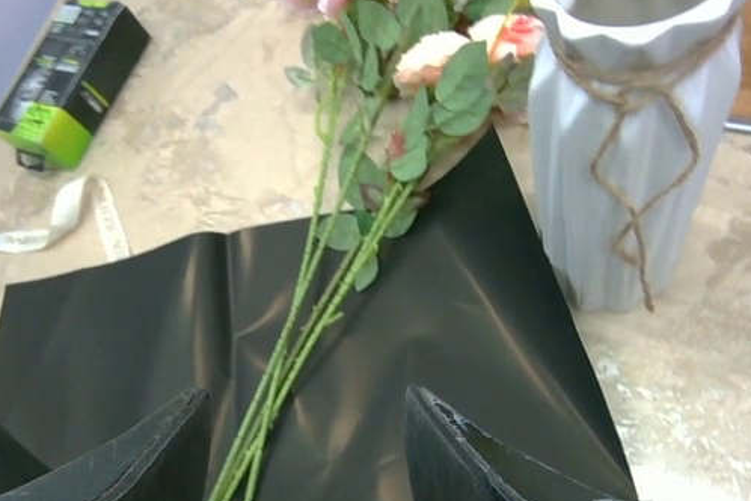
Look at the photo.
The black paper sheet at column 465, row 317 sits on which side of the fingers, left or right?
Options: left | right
right
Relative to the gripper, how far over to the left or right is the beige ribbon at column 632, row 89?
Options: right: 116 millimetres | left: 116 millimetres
right: 116 millimetres
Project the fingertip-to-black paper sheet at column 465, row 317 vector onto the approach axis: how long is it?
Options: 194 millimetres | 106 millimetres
194 millimetres
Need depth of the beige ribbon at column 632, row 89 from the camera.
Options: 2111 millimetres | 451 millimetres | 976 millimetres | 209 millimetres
209 millimetres
